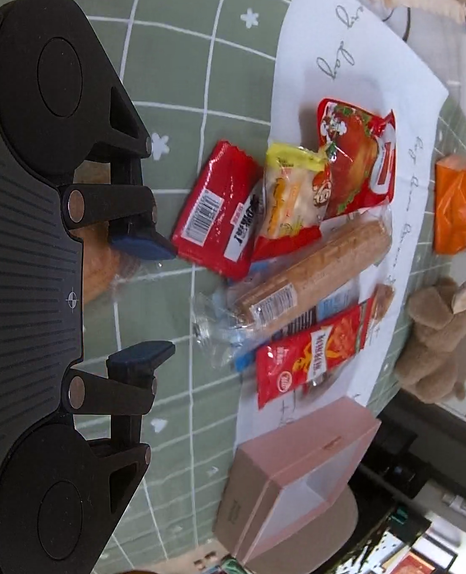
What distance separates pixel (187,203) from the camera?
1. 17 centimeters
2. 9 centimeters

1. 17 centimeters

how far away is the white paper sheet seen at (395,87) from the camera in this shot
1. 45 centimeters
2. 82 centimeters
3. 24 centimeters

3. 24 centimeters

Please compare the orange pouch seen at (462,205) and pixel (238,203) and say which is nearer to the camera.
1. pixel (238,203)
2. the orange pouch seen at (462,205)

1. pixel (238,203)

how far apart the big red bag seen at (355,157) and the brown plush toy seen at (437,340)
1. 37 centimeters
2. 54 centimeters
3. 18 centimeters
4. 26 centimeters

1. 37 centimeters

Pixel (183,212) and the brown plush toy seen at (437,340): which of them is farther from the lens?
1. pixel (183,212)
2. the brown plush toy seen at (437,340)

2. the brown plush toy seen at (437,340)

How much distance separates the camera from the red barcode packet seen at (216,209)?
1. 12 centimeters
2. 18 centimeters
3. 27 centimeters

2. 18 centimeters

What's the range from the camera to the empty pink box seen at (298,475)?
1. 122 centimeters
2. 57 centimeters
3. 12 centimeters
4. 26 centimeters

4. 26 centimeters

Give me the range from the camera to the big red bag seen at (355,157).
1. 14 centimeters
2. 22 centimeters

2. 22 centimeters

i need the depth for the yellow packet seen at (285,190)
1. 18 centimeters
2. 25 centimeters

1. 18 centimeters

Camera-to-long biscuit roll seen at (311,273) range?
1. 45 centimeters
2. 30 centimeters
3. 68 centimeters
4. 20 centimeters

4. 20 centimeters

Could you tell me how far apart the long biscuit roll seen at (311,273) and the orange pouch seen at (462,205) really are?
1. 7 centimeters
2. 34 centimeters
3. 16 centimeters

2. 34 centimeters

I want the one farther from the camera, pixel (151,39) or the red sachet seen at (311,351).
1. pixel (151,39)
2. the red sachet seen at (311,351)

2. the red sachet seen at (311,351)

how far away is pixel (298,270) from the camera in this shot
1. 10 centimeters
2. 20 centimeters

2. 20 centimeters

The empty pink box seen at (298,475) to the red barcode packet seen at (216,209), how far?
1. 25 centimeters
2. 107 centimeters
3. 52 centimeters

1. 25 centimeters

